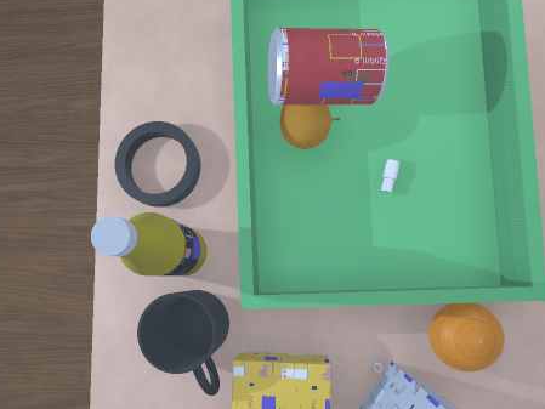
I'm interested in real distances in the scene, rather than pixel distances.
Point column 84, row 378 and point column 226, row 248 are 100.7 centimetres apart.
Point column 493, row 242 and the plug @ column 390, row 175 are 13.8 centimetres apart.
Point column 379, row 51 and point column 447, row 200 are 19.5 centimetres apart.
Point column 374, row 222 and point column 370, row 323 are 11.7 centimetres apart.
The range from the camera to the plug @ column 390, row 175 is 56.1 centimetres.
